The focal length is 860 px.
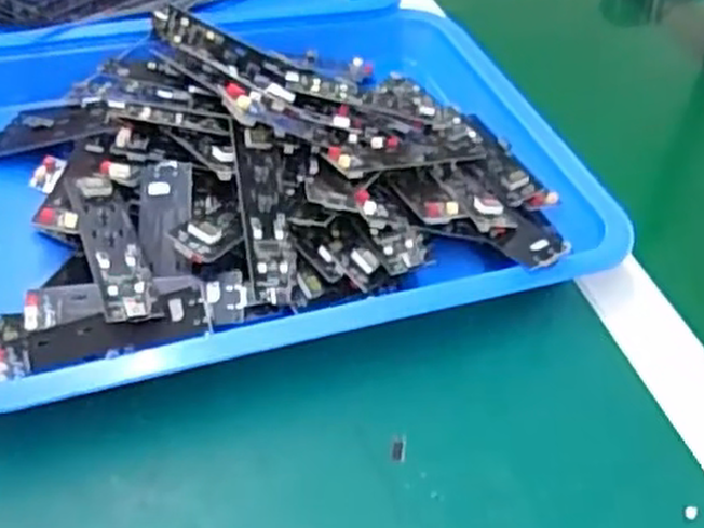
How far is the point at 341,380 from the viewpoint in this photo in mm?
394

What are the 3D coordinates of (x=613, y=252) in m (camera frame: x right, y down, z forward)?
(0.125, -0.006, 0.411)

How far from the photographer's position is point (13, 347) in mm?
367

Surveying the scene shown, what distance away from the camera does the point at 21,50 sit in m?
0.50

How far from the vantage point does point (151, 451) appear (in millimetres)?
356

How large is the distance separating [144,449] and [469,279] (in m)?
0.16

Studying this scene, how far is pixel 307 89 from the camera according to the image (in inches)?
18.55

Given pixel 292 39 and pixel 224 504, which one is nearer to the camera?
pixel 224 504

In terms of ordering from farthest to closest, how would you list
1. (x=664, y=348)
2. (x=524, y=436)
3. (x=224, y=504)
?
(x=664, y=348)
(x=524, y=436)
(x=224, y=504)

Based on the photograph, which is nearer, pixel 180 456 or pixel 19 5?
pixel 180 456

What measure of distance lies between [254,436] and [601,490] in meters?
0.14

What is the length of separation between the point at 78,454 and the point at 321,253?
0.437ft

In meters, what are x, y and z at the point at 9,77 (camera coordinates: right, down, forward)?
(-0.199, -0.109, 0.498)

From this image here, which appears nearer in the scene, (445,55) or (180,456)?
(180,456)

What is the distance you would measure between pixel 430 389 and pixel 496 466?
0.155ft

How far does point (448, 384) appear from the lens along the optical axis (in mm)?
394

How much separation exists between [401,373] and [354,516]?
78 millimetres

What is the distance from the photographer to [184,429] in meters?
0.37

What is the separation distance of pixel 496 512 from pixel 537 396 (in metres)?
0.07

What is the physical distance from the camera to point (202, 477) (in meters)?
0.35

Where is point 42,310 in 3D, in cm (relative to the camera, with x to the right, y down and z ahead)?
(-13.2, 1.9, 37.5)

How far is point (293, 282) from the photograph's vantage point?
392mm

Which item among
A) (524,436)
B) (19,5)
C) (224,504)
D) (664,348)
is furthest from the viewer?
(19,5)
